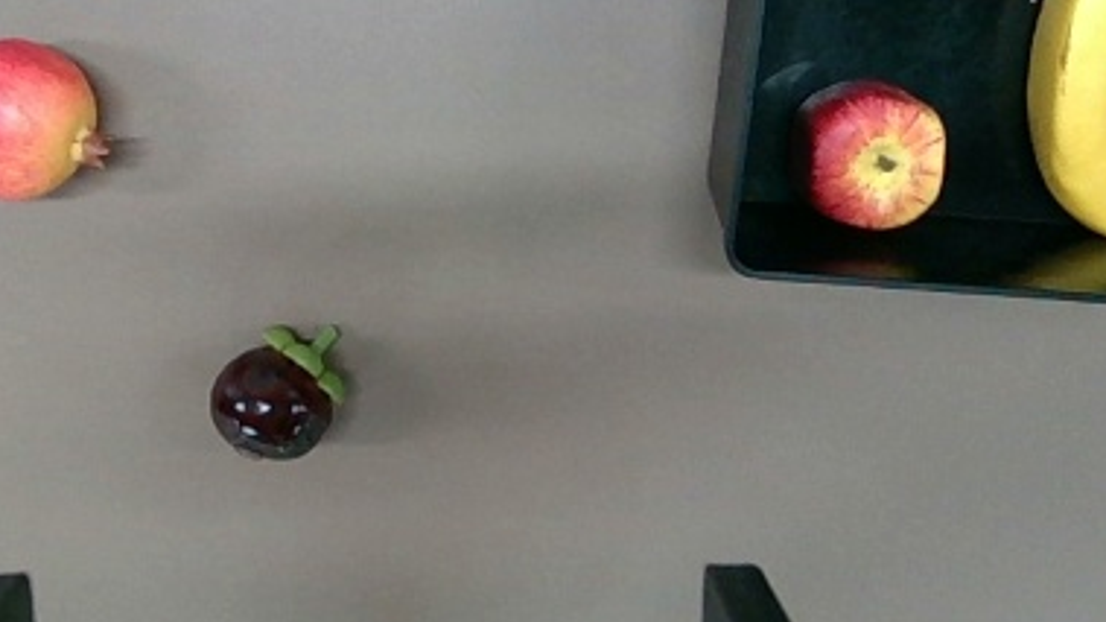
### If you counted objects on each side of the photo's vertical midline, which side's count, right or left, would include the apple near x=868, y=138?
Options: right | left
right

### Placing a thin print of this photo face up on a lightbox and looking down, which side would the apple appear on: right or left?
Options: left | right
right

